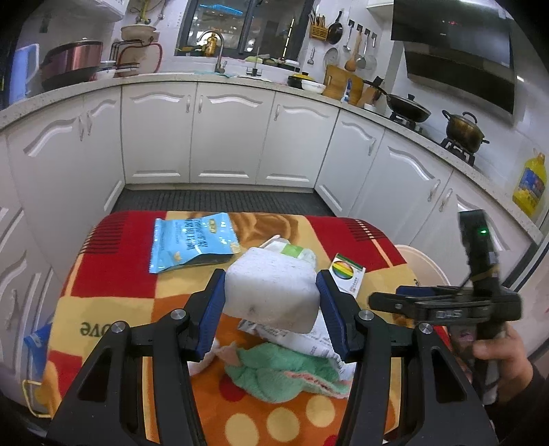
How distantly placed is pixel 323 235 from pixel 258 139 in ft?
3.407

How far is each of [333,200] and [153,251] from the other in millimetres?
1279

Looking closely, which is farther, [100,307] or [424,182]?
[424,182]

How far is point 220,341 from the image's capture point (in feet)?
0.630

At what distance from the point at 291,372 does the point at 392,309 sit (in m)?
0.116

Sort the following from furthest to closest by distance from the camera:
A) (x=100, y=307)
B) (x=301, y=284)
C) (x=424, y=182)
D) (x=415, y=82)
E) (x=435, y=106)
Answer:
(x=415, y=82)
(x=435, y=106)
(x=424, y=182)
(x=100, y=307)
(x=301, y=284)

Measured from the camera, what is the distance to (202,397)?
0.458ft

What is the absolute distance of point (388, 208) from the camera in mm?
934

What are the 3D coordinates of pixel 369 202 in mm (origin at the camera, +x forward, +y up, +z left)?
(1062, 120, -529)

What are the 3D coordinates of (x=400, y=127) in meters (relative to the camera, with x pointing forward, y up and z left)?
(0.779, 0.455, -0.603)

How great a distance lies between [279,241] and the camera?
0.301 meters

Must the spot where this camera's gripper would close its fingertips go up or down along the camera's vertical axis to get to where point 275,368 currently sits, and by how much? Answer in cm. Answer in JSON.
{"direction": "down", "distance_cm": 8.0}

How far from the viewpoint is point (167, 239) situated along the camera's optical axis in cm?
24.4

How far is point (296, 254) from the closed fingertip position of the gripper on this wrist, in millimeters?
156

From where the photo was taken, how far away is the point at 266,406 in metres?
0.145

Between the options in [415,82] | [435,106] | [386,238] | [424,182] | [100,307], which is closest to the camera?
[100,307]

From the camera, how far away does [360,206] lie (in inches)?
44.71

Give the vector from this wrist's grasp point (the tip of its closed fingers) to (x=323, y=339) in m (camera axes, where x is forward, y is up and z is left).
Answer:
(0.026, -0.063, -0.044)

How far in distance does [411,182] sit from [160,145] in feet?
4.441

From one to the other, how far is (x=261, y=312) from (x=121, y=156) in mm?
1364

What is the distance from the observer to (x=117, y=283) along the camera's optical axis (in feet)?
0.685

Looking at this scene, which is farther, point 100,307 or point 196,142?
point 196,142

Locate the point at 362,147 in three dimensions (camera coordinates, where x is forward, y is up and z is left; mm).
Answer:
(1069, 443, -519)

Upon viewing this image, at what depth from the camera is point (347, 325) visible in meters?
0.069

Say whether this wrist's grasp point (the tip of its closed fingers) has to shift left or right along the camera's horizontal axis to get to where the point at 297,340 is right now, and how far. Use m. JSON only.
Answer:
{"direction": "right", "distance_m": 0.022}

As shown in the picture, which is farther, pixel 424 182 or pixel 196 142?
pixel 196 142

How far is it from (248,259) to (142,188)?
1.390m
